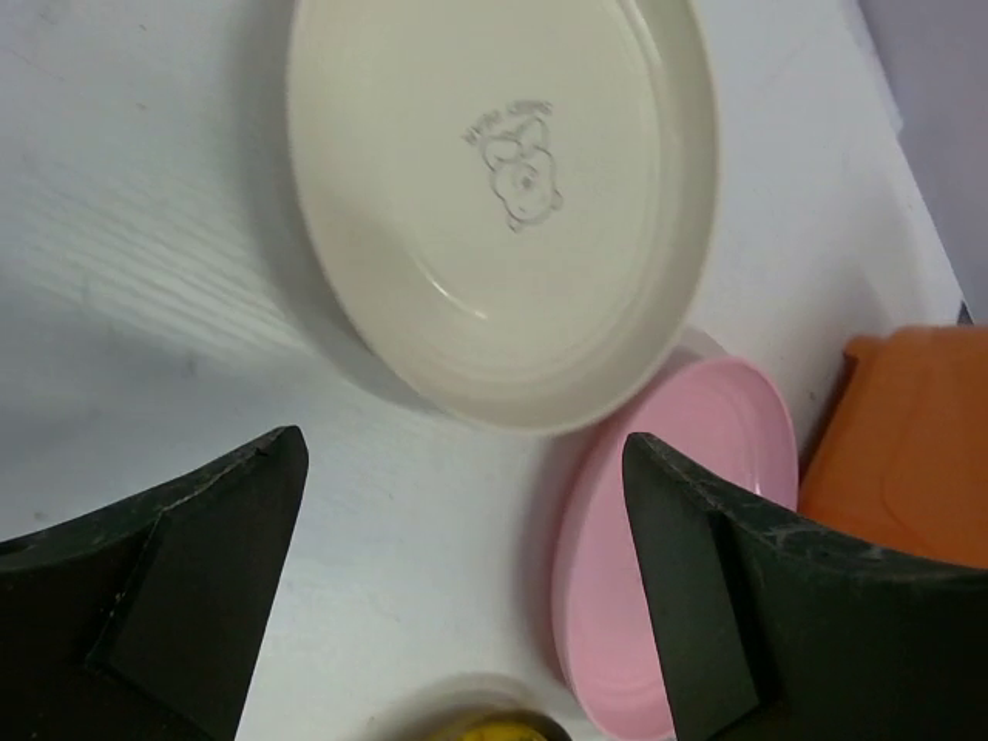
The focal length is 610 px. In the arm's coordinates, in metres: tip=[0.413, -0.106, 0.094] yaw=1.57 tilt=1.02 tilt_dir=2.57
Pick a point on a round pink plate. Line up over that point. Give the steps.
Round pink plate: at (718, 409)
Spot straight below the gripper: (333, 413)
Error right in the picture ≈ 0.222 m
Error up in the picture ≈ -0.018 m
Picture right, in the arm's axes = (cos(yaw), sin(yaw)) = (cos(1.57), sin(1.57)) = (0.001, 1.000)
Picture up, in the arm's axes = (-sin(yaw), cos(yaw)) = (-1.000, 0.001)
Move = error right × picture right + error up × picture up = 0.222 × (0.001, 1.000) + (-0.018) × (-1.000, 0.001) = (0.018, 0.222) m
Goal = tip + move = (0.413, -0.106) + (0.018, 0.222) = (0.431, 0.116) m
Length of the move = √(0.018² + 0.222²) = 0.223 m
Lined up before the move (within 0.02 m)? 0.223 ≥ 0.02, so no
